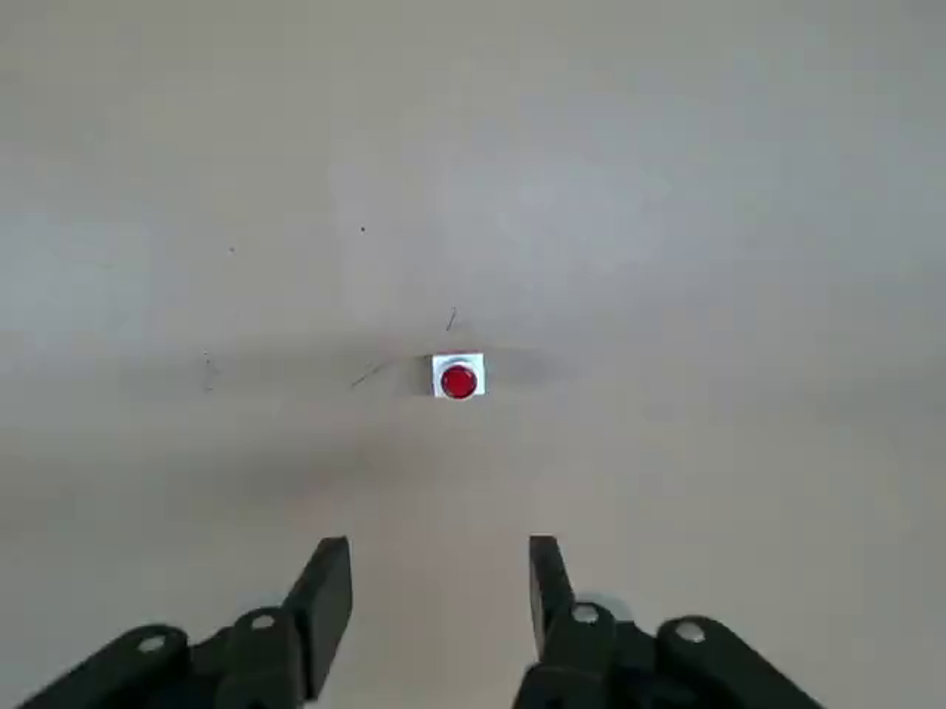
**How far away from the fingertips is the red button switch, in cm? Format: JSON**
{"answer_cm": 24.3}

